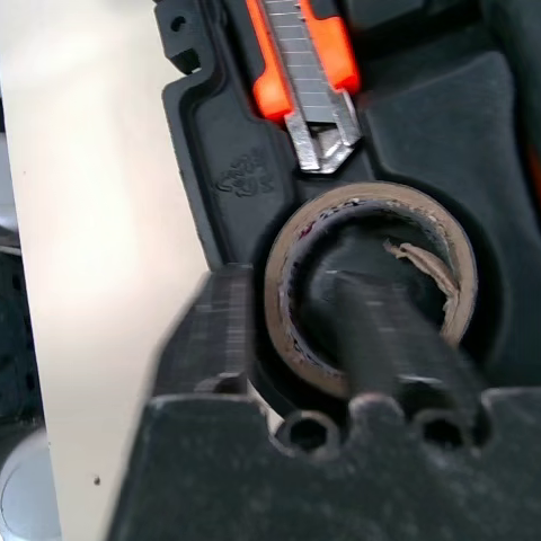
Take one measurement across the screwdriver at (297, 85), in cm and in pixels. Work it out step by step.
Real size ≈ 2.8 cm
Edge pixels: (252, 89), (359, 81)
Size in the image = sqrt((359 - 252)^2 + (89 - 81)^2) = 107 px
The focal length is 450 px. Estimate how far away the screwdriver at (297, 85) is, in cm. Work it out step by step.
Distance from the camera = focal length * real size / size in the image = 450 * 2.8 / 107 = 11.8 cm
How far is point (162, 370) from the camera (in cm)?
6.9
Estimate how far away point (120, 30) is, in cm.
16.9
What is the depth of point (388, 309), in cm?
9.2
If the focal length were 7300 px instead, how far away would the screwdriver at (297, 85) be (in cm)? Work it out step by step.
Distance from the camera = focal length * real size / size in the image = 7300 * 2.8 / 107 = 191.0 cm
